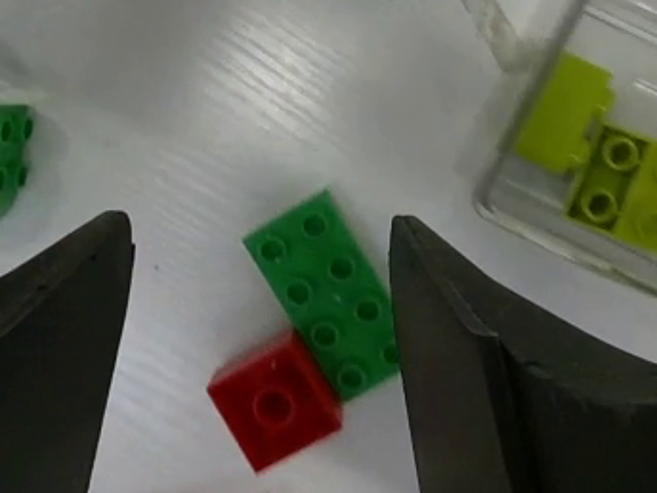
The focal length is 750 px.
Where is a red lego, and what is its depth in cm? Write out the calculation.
Pixel: (275, 400)
Edges: (249, 356), (303, 446)
Apparent size = √((303 − 249)² + (446 − 356)²) = 105 px
Actual size ≈ 3.3 cm
Depth = focal length × actual size / apparent size = 750 × 3.3 / 105 = 23.6 cm
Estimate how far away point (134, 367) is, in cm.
25.8
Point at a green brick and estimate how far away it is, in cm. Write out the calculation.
Pixel: (331, 293)
Edges: (284, 215), (382, 381)
Apparent size = √((382 − 284)² + (381 − 215)²) = 193 px
Actual size ≈ 6.2 cm
Depth = focal length × actual size / apparent size = 750 × 6.2 / 193 = 24.1 cm
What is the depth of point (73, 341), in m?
0.11
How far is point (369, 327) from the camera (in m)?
0.24
